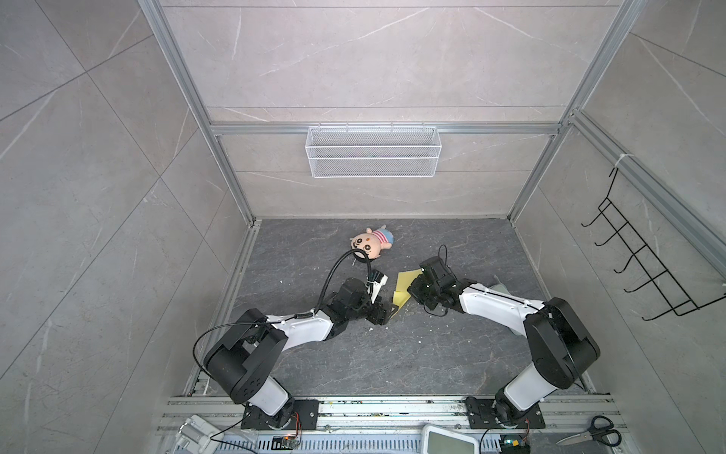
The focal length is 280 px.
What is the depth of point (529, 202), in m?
1.184
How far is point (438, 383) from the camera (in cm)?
80.2
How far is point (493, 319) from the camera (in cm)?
58.3
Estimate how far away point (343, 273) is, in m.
1.049
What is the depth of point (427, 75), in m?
0.825
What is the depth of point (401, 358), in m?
0.847
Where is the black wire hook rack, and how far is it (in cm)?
(678, 301), 60.4 cm
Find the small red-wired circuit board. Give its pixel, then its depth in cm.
(285, 442), 71.2 cm
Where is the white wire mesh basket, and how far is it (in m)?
(399, 156), 0.959 m
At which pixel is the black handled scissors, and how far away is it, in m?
(601, 428), 0.730 m
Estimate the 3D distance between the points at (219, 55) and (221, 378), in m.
0.850
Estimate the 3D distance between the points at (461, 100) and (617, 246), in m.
0.624
